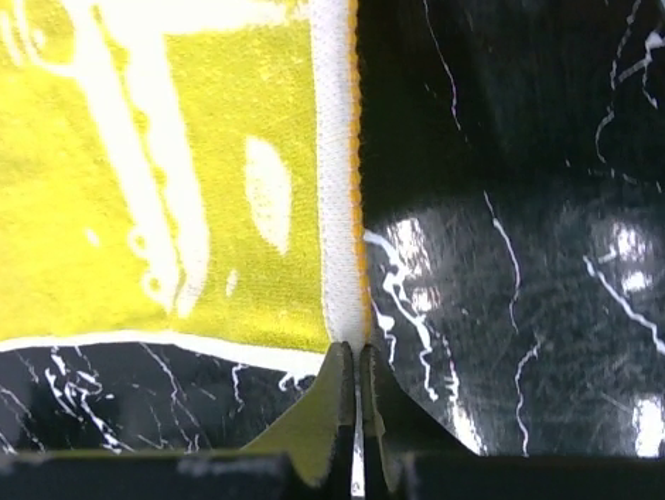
Input: Kindly provide the distance between point (480, 193) and point (323, 157). Answer in mm. Leave out the unit.
Output: 55
Input: Please identify which of point (323, 157) and point (500, 401) is nearest the camera.
Output: point (323, 157)
Input: How far from the camera would you say point (480, 193) is? Answer in mm. Leave out the unit.
Output: 181
Input: Depth to point (452, 148), please. Answer in mm. Leave out the unit.
Output: 179
